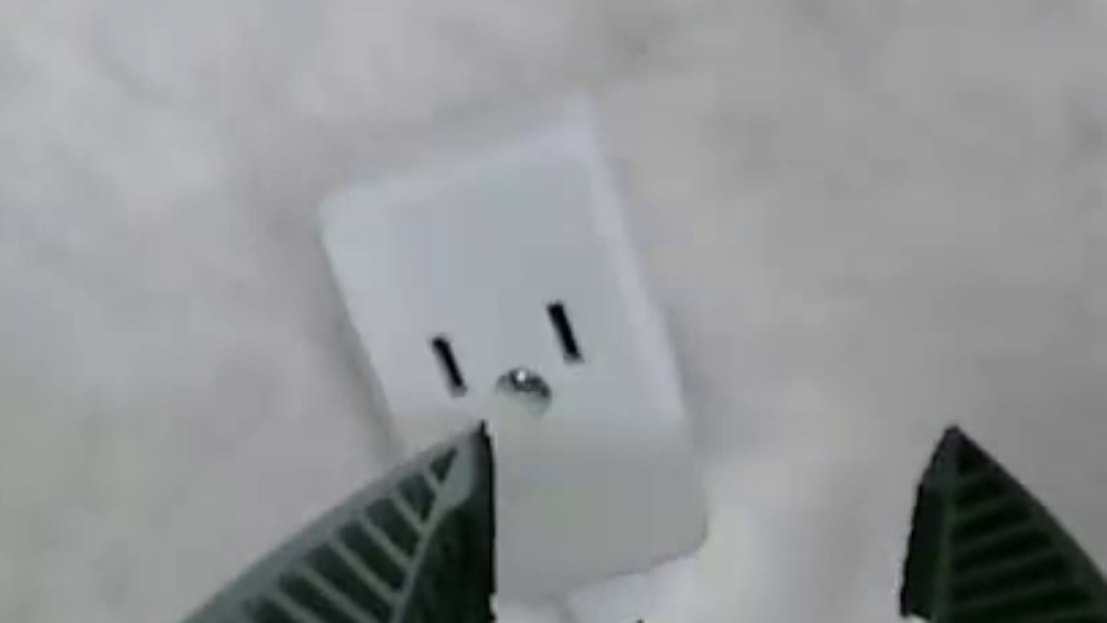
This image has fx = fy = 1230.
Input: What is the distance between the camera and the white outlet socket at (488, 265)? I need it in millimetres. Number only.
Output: 135
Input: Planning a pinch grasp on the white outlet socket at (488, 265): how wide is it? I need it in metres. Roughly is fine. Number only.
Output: 0.03
